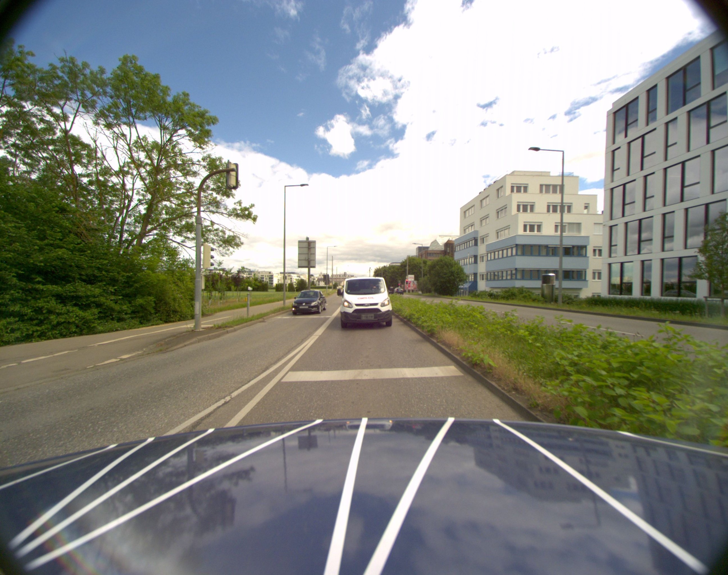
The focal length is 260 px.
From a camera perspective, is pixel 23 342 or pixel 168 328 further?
pixel 168 328

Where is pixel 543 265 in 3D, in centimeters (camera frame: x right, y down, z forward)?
(2708, -375, 3888)

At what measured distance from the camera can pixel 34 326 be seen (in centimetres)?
822

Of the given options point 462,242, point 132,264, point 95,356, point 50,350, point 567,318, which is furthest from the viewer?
point 462,242

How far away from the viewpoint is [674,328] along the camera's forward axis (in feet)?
30.9

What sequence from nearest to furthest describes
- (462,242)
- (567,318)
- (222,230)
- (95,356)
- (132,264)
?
(95,356) → (132,264) → (567,318) → (222,230) → (462,242)

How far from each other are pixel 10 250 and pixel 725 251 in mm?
30002

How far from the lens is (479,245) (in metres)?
52.2

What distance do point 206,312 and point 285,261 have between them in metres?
7.18

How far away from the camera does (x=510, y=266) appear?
4030 cm

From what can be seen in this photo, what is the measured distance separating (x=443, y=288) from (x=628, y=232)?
64.4ft

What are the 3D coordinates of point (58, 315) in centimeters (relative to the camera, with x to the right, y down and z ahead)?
(-1035, 84, 863)

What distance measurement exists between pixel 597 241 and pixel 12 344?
57777 mm

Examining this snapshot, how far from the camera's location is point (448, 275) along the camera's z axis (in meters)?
35.3

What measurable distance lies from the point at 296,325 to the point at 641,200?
2956cm

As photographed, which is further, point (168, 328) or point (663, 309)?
point (663, 309)

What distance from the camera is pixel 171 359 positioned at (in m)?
6.33

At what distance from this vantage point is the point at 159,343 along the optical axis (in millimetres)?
7611

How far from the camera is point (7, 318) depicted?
7.80 metres

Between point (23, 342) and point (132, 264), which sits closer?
point (23, 342)

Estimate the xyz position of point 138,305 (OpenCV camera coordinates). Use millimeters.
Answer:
(-10092, 649, 11385)

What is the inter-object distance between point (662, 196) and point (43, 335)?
36.8 m

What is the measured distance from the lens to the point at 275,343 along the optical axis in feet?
25.9
